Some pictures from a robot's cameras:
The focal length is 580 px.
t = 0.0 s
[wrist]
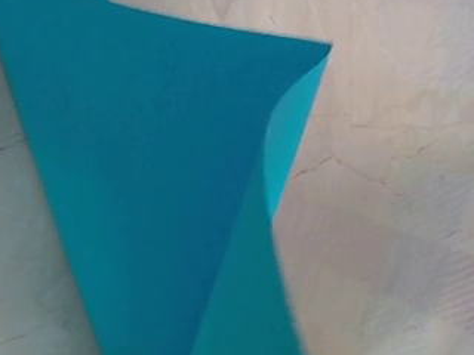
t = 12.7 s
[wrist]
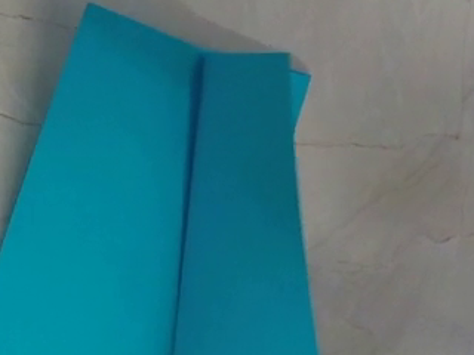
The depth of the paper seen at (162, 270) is 6.7 inches.
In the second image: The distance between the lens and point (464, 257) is 11.8 inches.
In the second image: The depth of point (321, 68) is 7.5 inches.
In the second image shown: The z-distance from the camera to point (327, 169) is 8.2 inches.
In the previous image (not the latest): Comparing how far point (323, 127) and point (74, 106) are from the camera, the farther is point (323, 127).
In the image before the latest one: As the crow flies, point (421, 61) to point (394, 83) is 1.1 inches.
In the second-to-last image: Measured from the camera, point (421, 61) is 11.4 inches away.
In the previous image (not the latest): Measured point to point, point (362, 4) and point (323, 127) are 1.9 inches apart.
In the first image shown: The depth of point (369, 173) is 11.0 inches.
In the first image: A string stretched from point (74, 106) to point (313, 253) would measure 6.4 inches.
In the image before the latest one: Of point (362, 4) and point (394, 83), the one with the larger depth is point (394, 83).
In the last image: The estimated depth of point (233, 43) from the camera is 6.4 inches.
